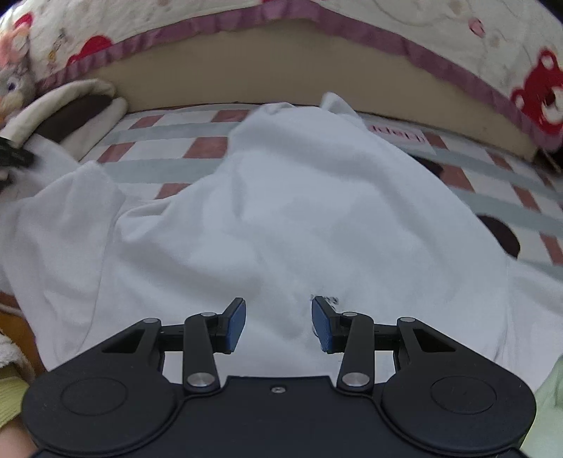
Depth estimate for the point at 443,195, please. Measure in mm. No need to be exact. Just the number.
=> 236
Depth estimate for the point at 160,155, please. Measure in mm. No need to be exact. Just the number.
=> 391
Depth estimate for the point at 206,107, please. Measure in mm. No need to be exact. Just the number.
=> 514
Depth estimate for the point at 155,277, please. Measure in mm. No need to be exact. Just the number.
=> 207
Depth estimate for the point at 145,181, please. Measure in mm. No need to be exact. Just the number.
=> 346
